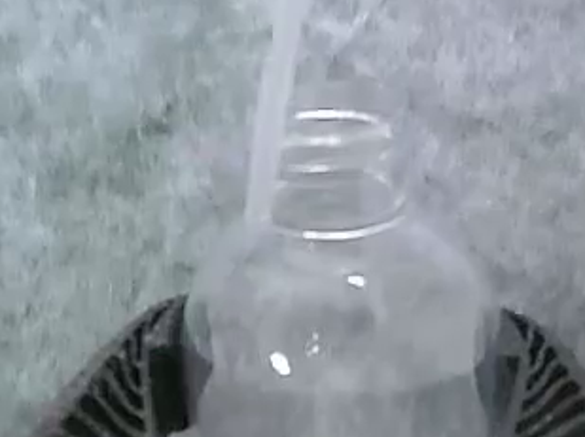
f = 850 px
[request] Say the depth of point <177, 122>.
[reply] 0.24 meters
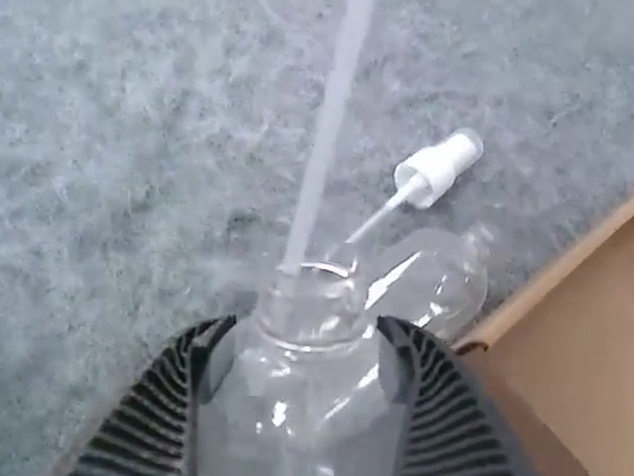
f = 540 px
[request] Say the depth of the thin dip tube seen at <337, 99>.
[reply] 0.27 meters
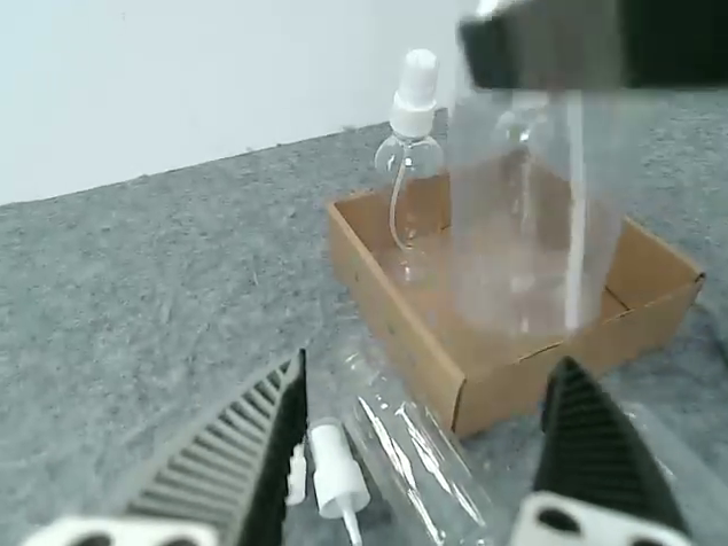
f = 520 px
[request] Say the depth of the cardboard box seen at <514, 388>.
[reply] 0.29 meters
